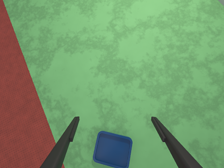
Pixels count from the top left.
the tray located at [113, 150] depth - 41 centimetres
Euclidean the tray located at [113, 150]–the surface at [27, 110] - 137 centimetres
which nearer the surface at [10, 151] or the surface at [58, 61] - The surface at [58, 61]
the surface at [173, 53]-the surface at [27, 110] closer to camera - The surface at [173, 53]
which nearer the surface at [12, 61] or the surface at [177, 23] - The surface at [177, 23]
